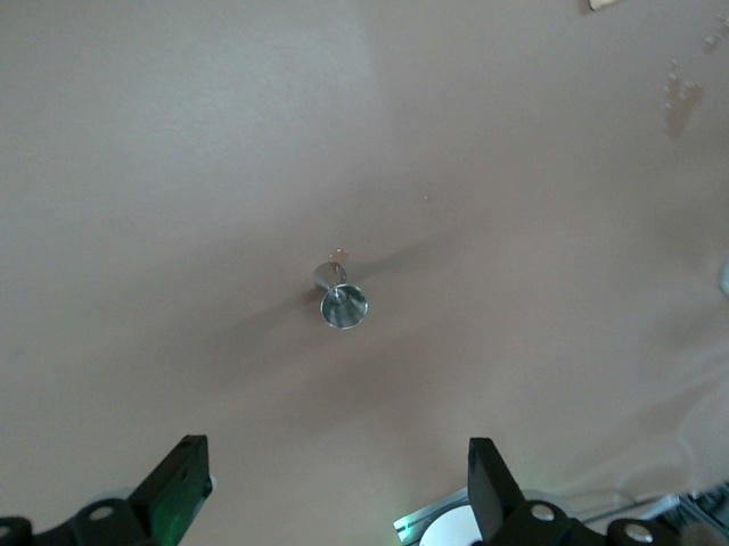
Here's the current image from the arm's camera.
Operator: Based on this photo, what's the distance between point (534, 286) and point (155, 226) in centimetres? Answer in JSON.
Robot: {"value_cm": 50.2}
Operator: What distance is point (534, 286) from the camera at in centimetres? Answer in JSON.
Robot: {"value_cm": 63.0}
Operator: Range to point (386, 42) in centimetres? Answer in JSON.
Robot: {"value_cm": 49.7}
Operator: How far do you reckon point (316, 50) is from point (386, 42) in centimetres? Answer in JSON.
Robot: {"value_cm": 8.1}
Operator: Where along the depth axis is point (410, 495), counting from the camera in centimetres? Answer in JSON.
Robot: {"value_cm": 68.5}
Operator: Which is farther from the spot the photo was taken from, point (155, 226) or point (406, 288)? Answer in JSON.
Robot: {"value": "point (406, 288)"}
